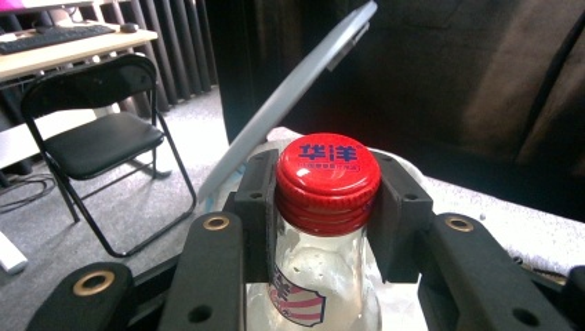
Q: how wide the red cap at (x=327, y=168) is? In centimetres, please. Number only.
A: 2.9
Q: how far between the bottle at (x=318, y=297) and the red cap at (x=327, y=168)
In centimetres, please. Number only.
A: 4.1
